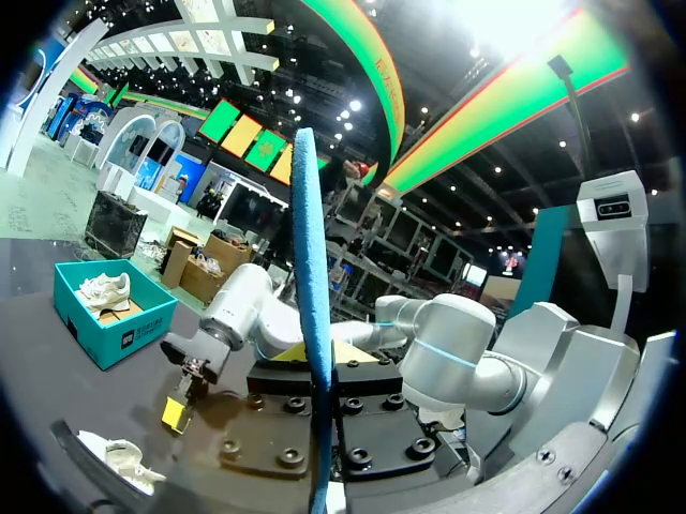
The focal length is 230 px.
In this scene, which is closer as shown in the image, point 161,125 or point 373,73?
point 373,73

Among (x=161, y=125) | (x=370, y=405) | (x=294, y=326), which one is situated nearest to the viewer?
(x=370, y=405)

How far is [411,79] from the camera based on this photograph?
349.5cm

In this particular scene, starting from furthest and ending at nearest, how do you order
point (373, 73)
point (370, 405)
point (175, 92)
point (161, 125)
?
point (175, 92) > point (161, 125) > point (373, 73) > point (370, 405)

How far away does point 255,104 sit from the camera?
5.751 m

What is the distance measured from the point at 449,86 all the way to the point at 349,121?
289.2 centimetres

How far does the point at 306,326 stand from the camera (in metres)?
0.080

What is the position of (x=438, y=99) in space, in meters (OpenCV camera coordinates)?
(2.217, -3.352, 3.609)

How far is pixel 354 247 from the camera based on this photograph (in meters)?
2.418

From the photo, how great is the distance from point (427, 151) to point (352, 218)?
340.5 centimetres

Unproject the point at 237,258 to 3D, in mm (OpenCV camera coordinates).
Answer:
(-1349, 35, 2946)

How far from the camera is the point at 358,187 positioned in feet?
7.473

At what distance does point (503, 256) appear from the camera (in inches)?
252.51

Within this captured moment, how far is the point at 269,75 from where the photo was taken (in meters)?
4.573

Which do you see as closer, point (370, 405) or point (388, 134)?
point (370, 405)

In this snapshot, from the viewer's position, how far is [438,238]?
2.357 metres

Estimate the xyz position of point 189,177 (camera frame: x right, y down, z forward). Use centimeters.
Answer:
(-442.4, -239.6, 556.7)

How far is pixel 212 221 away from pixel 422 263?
5.965 metres

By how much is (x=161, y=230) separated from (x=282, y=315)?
4975 millimetres

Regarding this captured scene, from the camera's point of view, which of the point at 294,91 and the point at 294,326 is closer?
the point at 294,326

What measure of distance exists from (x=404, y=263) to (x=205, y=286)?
2.491m

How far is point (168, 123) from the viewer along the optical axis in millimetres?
3563

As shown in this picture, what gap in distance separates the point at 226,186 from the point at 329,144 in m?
3.423
